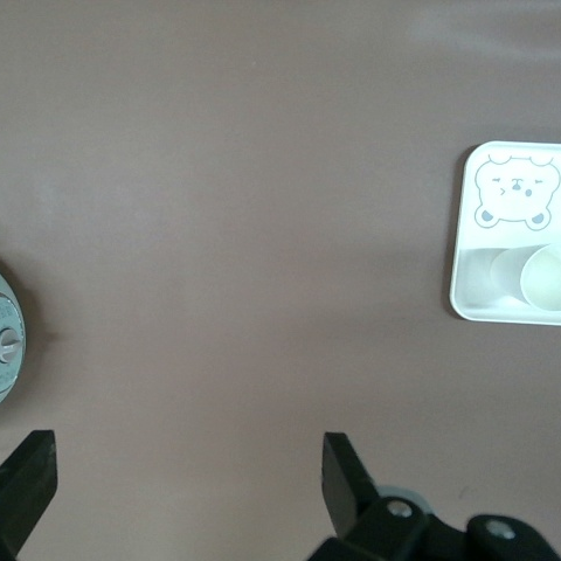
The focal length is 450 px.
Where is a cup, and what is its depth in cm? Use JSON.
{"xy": [545, 275], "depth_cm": 50.3}
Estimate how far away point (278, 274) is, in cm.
58.7
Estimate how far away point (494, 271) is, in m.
0.56
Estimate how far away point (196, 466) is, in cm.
62.4
